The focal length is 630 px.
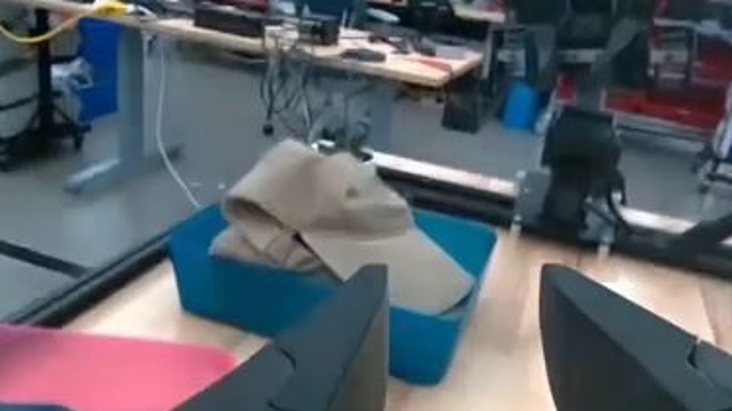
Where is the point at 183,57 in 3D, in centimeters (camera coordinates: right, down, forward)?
(-135.7, -111.6, 480.8)

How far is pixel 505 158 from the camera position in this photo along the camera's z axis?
3.167 m

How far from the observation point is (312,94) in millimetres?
2966

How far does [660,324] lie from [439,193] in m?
0.761

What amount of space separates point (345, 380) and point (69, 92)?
3516 millimetres

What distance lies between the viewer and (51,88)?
10.136 ft

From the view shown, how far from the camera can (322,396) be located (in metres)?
0.064

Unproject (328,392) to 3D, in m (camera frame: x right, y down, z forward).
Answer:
(-0.004, 0.019, 0.065)

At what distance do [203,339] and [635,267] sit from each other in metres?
0.488

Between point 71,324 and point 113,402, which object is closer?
point 113,402

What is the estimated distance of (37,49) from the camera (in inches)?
115.66

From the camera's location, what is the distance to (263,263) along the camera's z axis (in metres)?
0.507

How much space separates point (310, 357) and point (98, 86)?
3701 mm

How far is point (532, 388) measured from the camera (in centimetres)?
49.9

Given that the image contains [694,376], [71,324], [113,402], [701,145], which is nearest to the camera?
[694,376]

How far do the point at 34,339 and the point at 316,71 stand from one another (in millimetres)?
2197

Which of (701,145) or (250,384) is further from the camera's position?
(701,145)

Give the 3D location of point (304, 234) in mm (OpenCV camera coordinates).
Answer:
(-47, 23, 506)

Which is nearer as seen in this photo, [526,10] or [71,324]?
[71,324]

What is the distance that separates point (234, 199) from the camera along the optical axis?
50.4cm

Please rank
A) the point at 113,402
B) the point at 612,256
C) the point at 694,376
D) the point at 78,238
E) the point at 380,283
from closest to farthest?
the point at 694,376 < the point at 380,283 < the point at 113,402 < the point at 612,256 < the point at 78,238

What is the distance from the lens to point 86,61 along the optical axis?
3.360 m

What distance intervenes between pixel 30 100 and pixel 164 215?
931mm
